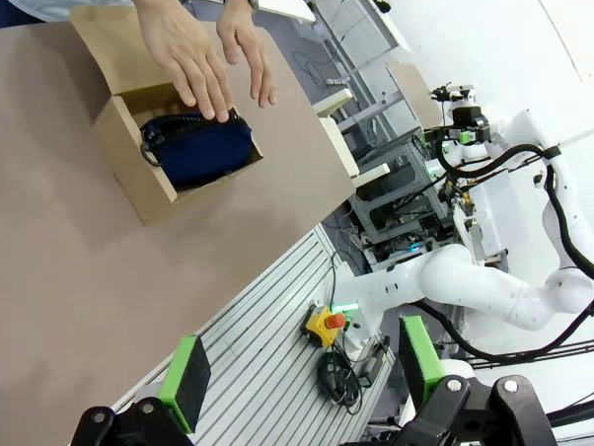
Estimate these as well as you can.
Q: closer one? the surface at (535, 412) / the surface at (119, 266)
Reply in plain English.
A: The surface at (535, 412) is in front.
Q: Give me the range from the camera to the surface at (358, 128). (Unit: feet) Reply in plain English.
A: 10.0 ft.
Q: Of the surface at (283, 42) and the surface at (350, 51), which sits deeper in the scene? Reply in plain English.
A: The surface at (350, 51) lies farther out.
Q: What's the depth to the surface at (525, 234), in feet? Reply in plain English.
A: 7.0 ft from the camera.
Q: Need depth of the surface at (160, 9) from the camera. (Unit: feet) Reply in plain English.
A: It's 1.3 ft away.
